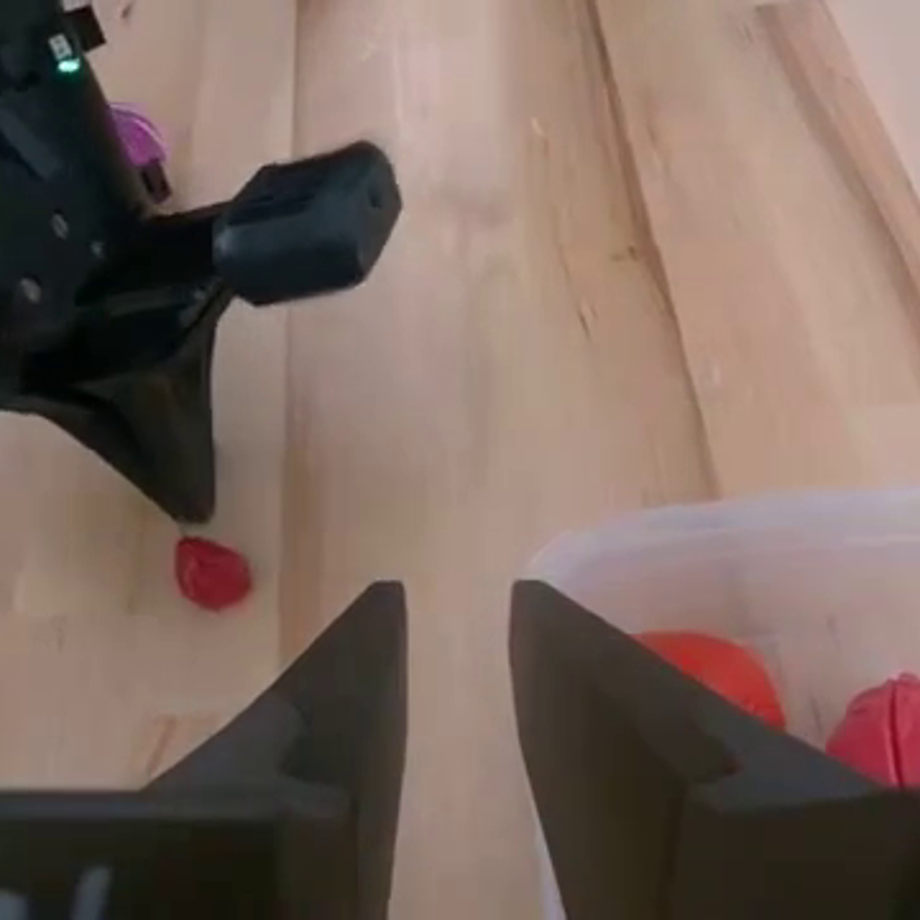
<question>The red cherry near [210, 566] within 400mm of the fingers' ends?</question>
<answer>yes</answer>
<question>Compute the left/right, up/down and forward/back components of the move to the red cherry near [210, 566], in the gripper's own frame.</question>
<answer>left: 68mm; down: 67mm; forward: 140mm</answer>
